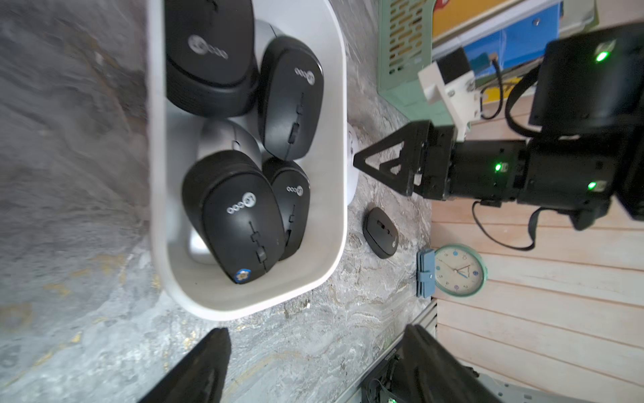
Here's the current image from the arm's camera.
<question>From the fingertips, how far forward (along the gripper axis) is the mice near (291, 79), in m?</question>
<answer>approximately 0.143 meters</answer>
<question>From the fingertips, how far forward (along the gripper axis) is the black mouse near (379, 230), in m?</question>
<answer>approximately 0.242 meters</answer>
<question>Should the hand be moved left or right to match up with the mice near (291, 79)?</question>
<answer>left</answer>
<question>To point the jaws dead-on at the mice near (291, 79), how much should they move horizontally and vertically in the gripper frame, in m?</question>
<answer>0.020 meters to the left; 0.091 meters up</answer>
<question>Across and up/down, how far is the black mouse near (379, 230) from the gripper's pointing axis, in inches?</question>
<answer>3.9 inches to the right; 4.2 inches down</answer>
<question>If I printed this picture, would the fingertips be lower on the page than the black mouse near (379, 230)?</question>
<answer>yes</answer>
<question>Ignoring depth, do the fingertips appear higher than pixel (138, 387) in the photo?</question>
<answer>yes</answer>
